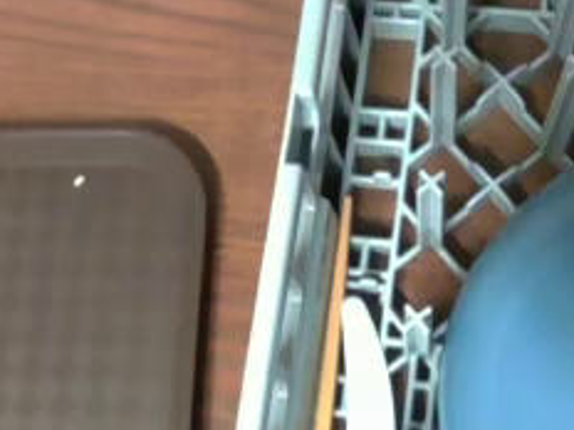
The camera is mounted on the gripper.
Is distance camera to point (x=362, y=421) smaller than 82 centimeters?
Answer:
Yes.
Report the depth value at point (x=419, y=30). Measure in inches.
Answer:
Approximately 16.3 inches.
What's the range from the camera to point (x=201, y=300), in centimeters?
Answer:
Looks like 40.3 centimeters.
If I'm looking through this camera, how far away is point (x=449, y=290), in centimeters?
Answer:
I'd estimate 38.0 centimeters.
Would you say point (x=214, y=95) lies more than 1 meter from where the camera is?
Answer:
No.
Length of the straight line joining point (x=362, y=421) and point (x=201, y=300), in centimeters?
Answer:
Roughly 10.4 centimeters.
